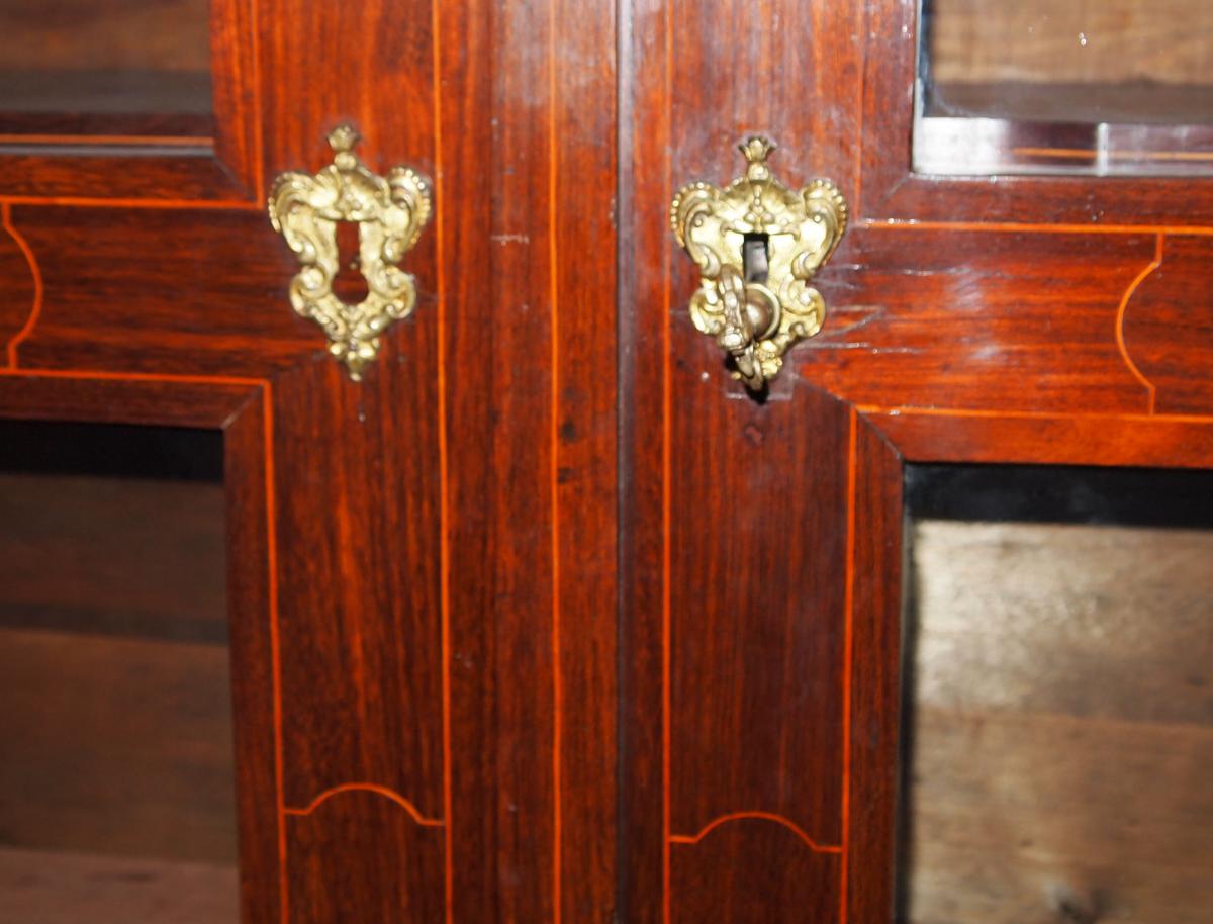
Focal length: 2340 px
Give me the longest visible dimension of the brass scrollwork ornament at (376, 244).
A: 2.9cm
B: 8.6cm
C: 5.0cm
B: 8.6cm
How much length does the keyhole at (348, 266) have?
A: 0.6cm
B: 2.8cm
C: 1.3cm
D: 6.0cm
B: 2.8cm
